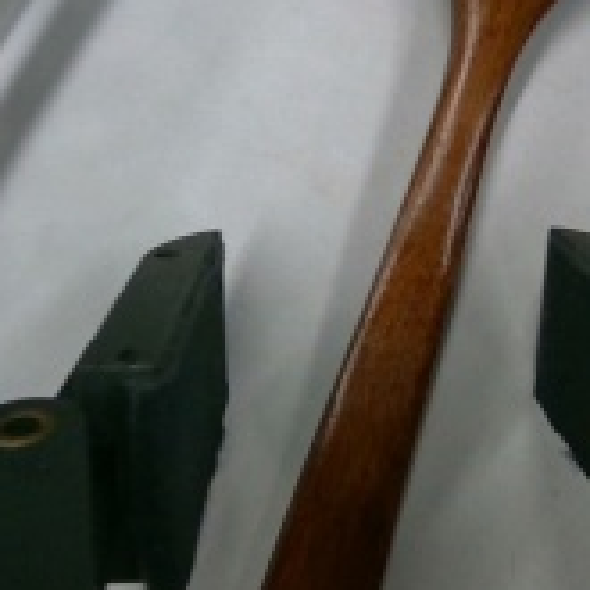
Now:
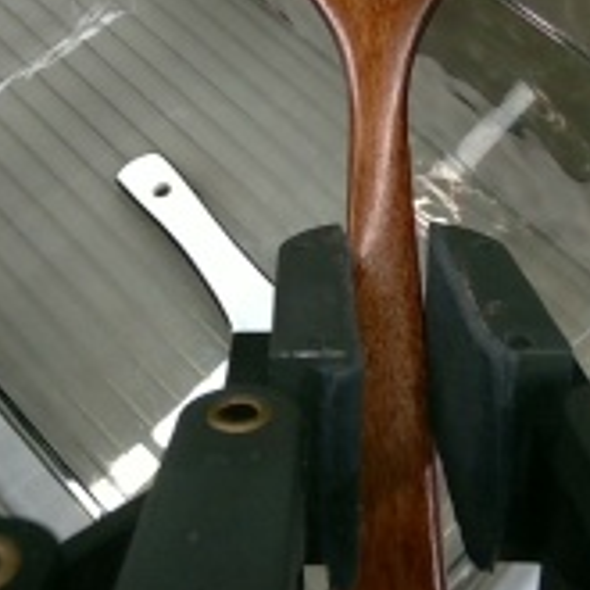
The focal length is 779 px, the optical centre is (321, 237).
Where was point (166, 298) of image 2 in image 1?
out of view
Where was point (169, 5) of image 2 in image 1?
out of view
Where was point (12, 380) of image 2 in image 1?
out of view
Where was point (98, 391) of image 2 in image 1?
out of view
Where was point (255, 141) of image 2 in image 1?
out of view
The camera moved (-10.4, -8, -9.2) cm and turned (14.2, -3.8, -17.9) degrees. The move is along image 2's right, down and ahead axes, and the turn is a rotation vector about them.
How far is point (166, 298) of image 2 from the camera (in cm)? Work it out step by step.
Match in image 1: out of view, so can't triangulate
Estimated depth ≈ 23.8 cm
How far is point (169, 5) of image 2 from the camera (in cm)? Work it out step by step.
Match in image 1: out of view, so can't triangulate
Estimated depth ≈ 28.8 cm
